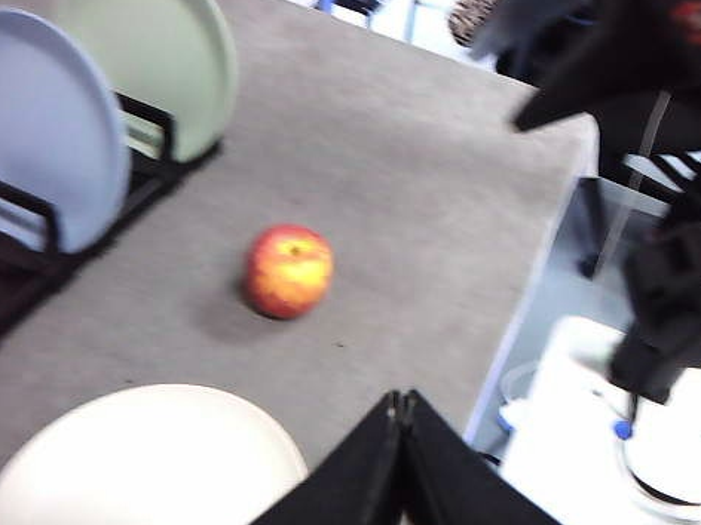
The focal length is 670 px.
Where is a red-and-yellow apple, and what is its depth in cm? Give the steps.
Location: (288, 272)
Opposite edges: (278, 319), (297, 226)
Size in the image = √((297 - 278)² + (319 - 226)²) = 95 px
Real size ≈ 8.0 cm
Distance = focal length × real size / size in the image = 670 × 8.0 / 95 = 56.4 cm
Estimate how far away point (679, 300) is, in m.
0.477
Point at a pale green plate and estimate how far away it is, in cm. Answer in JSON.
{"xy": [155, 31], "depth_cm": 65.2}
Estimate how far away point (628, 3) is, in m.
0.262
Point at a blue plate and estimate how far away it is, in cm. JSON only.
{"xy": [20, 128], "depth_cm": 56.7}
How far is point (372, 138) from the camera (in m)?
0.785
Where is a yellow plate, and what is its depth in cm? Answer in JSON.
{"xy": [131, 476], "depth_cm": 47.3}
